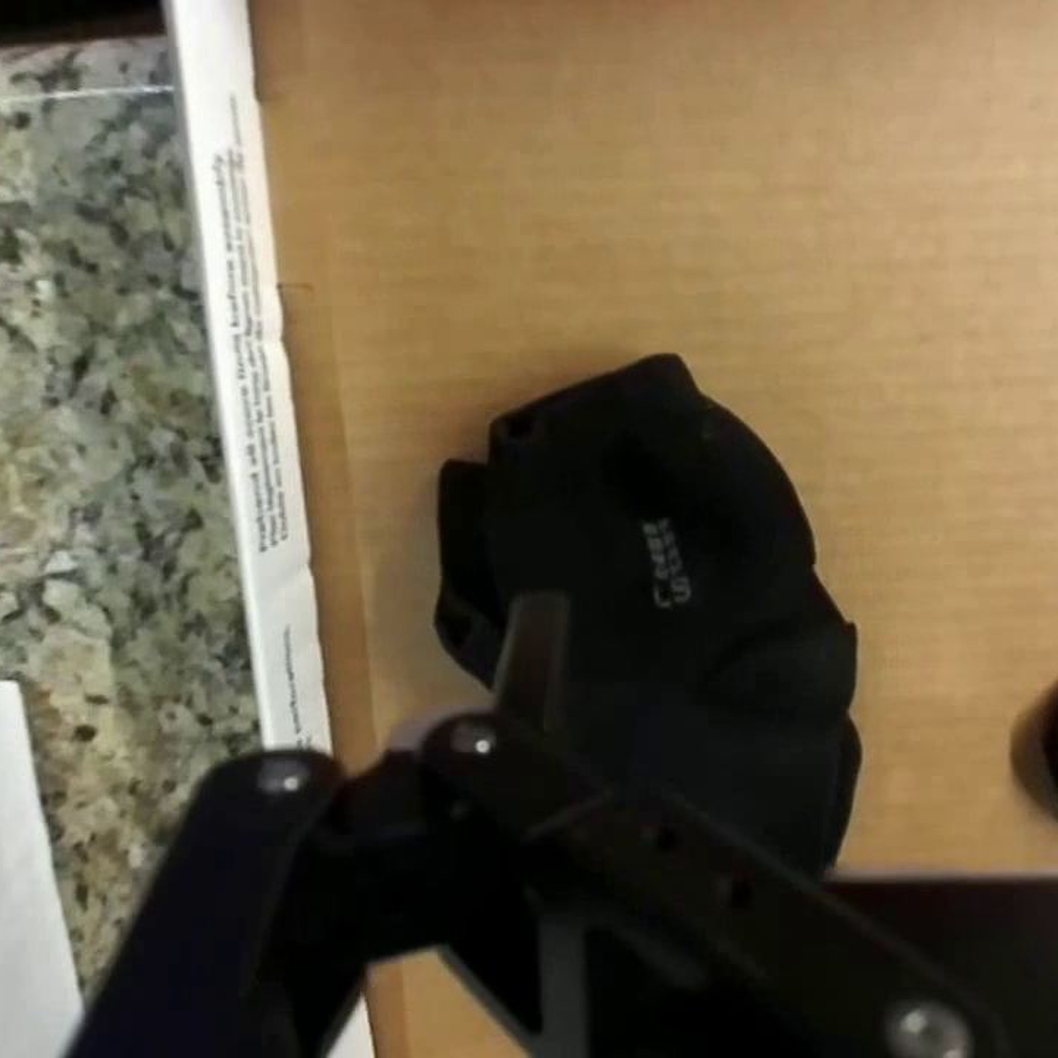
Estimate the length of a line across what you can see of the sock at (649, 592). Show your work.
True size ≈ 14.2 cm
Edges: (491, 432), (850, 796)
Size in the image = √((850 − 491)² + (796 − 432)²) = 511 px
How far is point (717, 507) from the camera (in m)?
0.272
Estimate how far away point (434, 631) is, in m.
0.300
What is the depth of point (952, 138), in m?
0.283
